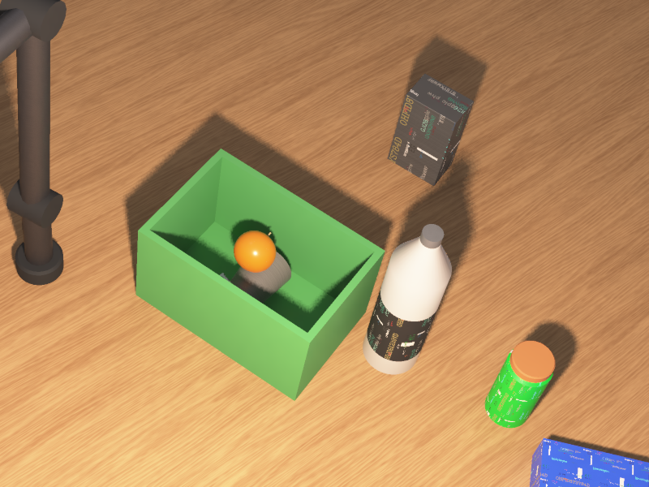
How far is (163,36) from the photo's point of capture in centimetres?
223.3

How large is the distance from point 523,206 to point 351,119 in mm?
338

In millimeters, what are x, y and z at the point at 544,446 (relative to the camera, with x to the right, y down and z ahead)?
(319, 293, 1787)

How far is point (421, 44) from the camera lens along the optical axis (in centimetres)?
231.6

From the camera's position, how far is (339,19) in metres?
2.322

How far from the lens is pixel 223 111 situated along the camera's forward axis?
2.149m

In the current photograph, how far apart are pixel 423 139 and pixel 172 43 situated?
50.7 cm

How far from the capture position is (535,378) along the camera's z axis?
174.3 centimetres

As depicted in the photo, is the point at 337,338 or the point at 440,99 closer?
the point at 337,338

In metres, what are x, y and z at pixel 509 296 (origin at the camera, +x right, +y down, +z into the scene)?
(0.302, 0.086, 2.007)

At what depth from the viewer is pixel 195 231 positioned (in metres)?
1.954

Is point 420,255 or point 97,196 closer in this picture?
point 420,255

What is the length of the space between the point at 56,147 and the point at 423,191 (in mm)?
623

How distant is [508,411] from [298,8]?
2.992 feet

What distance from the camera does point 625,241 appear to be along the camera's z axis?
2.109 meters

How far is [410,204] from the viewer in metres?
2.089

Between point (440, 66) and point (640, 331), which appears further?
point (440, 66)
